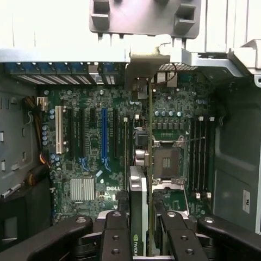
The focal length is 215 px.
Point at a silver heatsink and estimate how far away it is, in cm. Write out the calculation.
Pixel: (82, 188)
Edges: (81, 177), (82, 201)
Size in the image = √((82 - 81)² + (201 - 177)²) = 24 px
Physical size ≈ 4.5 cm
Depth = focal length · physical size / size in the image = 215 · 4.5 / 24 = 40.3 cm
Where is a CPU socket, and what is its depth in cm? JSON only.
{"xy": [166, 163], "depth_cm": 40.0}
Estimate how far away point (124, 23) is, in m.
0.395
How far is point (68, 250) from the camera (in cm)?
9.3
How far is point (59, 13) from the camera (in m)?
0.393
